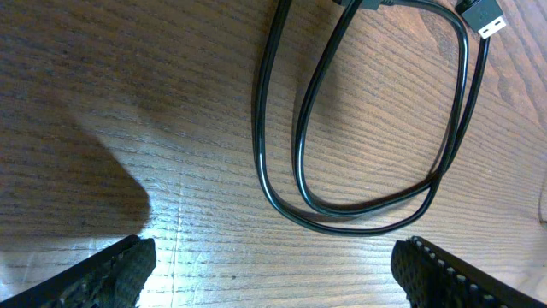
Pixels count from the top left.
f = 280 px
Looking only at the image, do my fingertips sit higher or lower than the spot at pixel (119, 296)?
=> higher
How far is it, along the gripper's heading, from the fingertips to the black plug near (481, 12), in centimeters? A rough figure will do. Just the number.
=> 10
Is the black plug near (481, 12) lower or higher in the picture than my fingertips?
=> higher
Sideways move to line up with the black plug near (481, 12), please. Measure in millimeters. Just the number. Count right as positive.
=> 115
